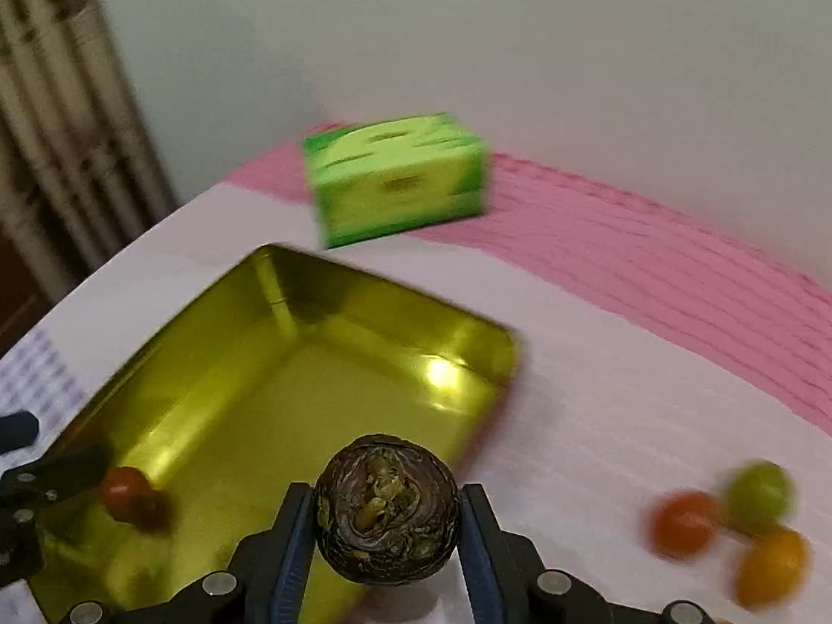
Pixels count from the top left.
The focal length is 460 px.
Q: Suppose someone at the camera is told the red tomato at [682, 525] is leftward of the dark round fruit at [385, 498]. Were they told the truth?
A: no
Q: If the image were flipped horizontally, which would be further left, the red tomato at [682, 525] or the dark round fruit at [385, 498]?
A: the red tomato
